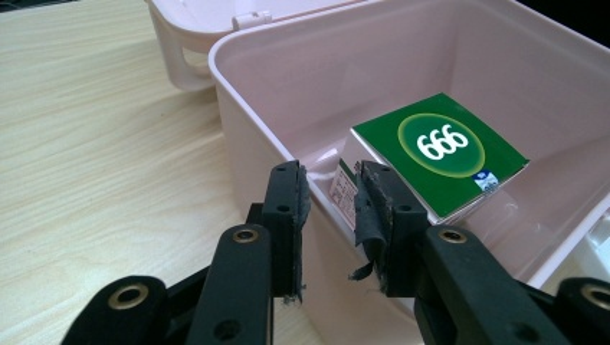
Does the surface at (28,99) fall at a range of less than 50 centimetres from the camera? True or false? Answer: True
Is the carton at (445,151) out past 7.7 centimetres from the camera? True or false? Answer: True
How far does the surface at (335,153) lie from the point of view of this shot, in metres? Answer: 0.279 metres from the camera.
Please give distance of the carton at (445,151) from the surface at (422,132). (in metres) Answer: I get 0.018 metres.
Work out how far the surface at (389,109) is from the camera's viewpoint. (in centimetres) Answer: Its depth is about 28.7 centimetres.
